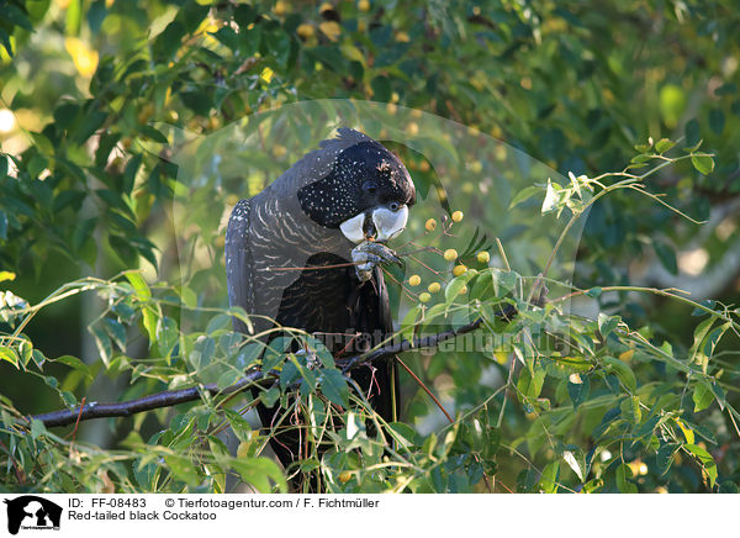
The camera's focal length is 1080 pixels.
- how far past the green leaf at (146, 305) is the spot at (429, 148), depth-wise
Answer in m. Round it. Just the number.
= 0.2
- Which is the far one, the black cockatoo at (317, 237) or the spot at (274, 61)?
= spot at (274, 61)
- the spot at (246, 244) vs the spot at (558, 153), which is further away
= spot at (558, 153)
